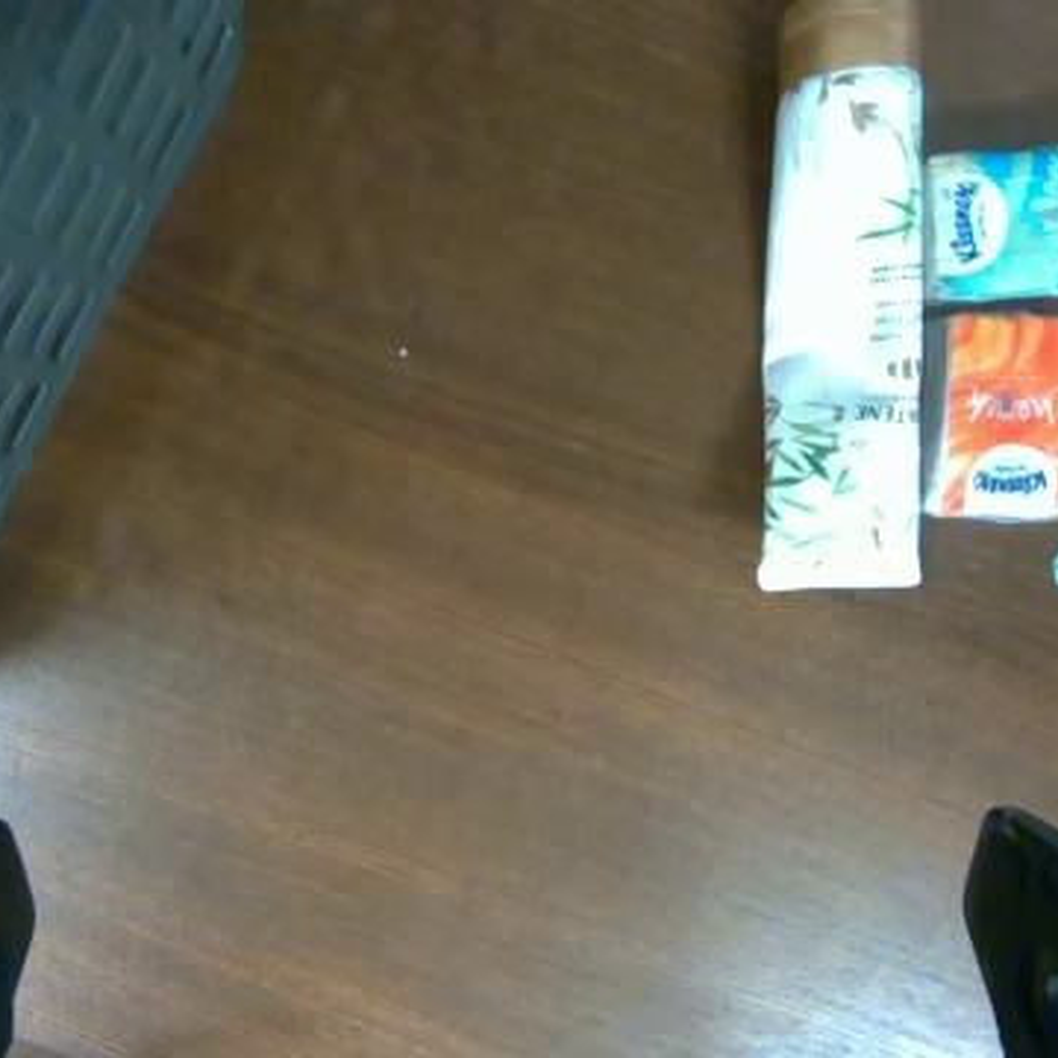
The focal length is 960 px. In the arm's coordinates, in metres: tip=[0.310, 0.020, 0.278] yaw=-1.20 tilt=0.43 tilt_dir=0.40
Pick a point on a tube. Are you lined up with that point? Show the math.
Tube: pixel (850, 295)
Where the gripper would land: (516, 594)
Gap right in the picture ~ 0.116 m
Gap up in the picture ~ 0.111 m
Picture right, in the arm's axes = (cos(yaw), sin(yaw)) = (cos(-1.20), sin(-1.20)) = (0.362, -0.932)
Picture up, in the arm's axes = (-sin(yaw), cos(yaw)) = (0.932, 0.362)
Move = gap right * picture right + gap up * picture up = 0.116 * (0.362, -0.932) + 0.111 * (0.932, 0.362) = (0.145, -0.068) m
Target = tip + move = (0.310, 0.020) + (0.145, -0.068) = (0.455, -0.048) m
Distance to move = sqrt(0.145**2 + (-0.068)**2) = 0.160 m
Lined up (within 0.02 m)? 0.160 >= 0.02, so no
